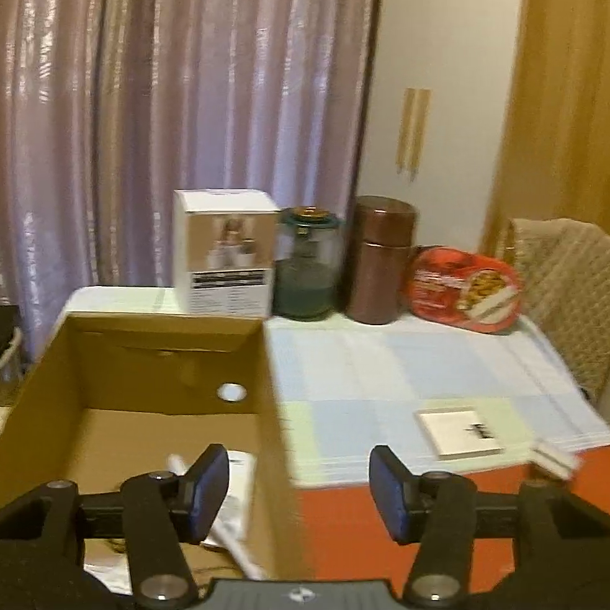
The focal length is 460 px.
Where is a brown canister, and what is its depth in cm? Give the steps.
Location: (383, 223)
Endpoints: (346, 255), (407, 265)
Size in pixels = sqrt((407 - 346)^2 + (265 - 255)^2) = 62 px
True size ≈ 9.9 cm
Distance from the camera = focal length * true size / size in pixels = 460 * 9.9 / 62 = 73.5 cm
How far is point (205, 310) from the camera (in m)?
0.67
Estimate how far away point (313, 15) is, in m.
1.23
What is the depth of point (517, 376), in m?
0.67
